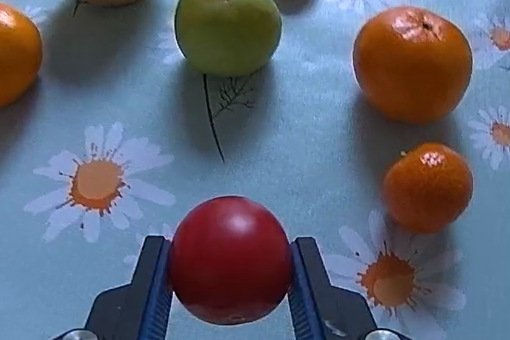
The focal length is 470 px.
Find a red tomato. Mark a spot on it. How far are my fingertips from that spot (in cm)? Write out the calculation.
Where the fingertips would meet: pixel (229, 265), depth: about 12.9 cm
Red tomato: pixel (231, 262), depth: about 10.1 cm
Ahead = object depth - fingertip depth = 10.1 - 12.9 = -2.8 cm
Right of the fingertips: about 0.0 cm
Down from the fingertips: about -0.9 cm
Total distance = sqrt(ahead^2 + right^2 + down^2) = sqrt((-2.8)^2 + 0.0^2 + (-0.9)^2) = 2.9 cm
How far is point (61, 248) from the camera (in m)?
0.194
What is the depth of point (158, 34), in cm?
26.2
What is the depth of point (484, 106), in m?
0.223
